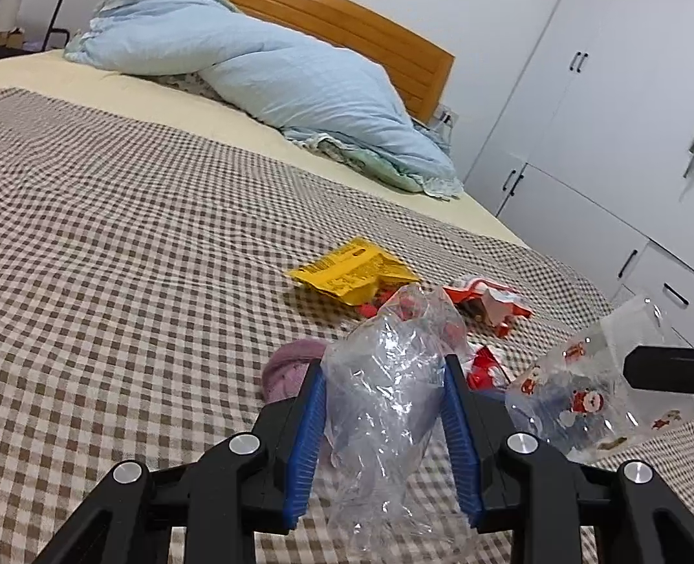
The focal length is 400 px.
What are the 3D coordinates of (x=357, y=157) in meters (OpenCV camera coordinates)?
(0.027, -0.339, 1.051)

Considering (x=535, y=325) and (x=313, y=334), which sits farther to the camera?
(x=535, y=325)

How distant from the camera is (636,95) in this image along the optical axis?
1212mm

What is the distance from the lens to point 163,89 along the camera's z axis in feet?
3.356

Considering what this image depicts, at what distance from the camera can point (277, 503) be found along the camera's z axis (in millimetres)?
68

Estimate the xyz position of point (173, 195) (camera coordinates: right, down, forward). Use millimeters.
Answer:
(-215, -103, 449)

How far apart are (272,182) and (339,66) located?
66.1cm

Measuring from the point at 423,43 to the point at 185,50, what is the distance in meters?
1.231

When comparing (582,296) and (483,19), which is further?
(483,19)

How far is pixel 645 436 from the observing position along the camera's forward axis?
0.127 metres

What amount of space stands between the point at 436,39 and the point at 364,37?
41.8 centimetres

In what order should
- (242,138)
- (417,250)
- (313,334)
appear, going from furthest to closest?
(242,138)
(417,250)
(313,334)

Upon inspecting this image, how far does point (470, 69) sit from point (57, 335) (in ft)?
7.381

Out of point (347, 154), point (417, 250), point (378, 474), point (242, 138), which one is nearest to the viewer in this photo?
point (378, 474)

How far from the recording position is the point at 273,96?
106.8cm

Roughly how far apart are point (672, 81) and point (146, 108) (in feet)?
5.968

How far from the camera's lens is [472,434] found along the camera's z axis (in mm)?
82

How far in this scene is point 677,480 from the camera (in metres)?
0.349

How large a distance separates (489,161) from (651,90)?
1.056m

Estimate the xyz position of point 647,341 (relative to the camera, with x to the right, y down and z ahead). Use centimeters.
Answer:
(13.0, 2.8, 13.6)

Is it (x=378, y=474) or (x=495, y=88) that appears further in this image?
(x=495, y=88)

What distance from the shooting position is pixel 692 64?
0.935m

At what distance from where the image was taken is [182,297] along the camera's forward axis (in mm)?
308
